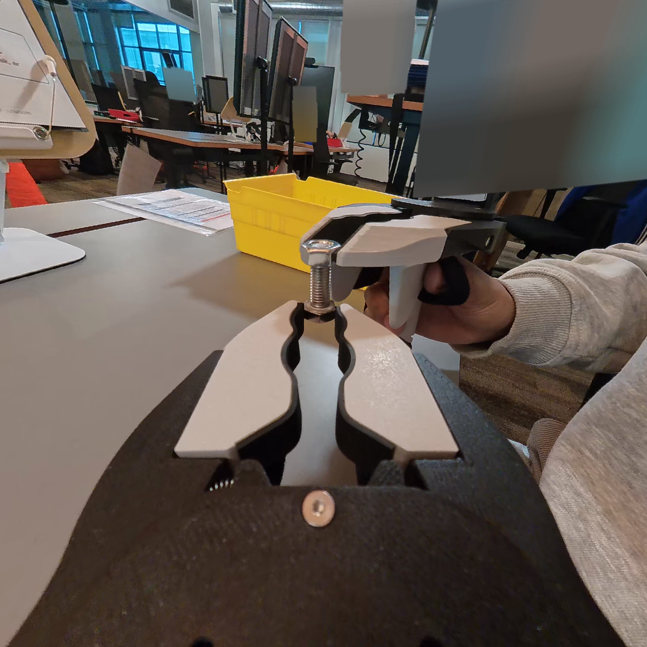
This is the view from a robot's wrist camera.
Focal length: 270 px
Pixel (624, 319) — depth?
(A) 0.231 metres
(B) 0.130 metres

A

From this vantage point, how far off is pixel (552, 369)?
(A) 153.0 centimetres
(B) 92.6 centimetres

A

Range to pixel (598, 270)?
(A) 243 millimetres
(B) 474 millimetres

A

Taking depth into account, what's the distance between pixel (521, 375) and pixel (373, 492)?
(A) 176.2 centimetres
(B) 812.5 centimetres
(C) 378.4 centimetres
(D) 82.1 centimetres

A

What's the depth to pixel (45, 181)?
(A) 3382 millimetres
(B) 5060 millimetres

A

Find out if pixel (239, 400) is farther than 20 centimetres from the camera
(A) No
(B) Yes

A

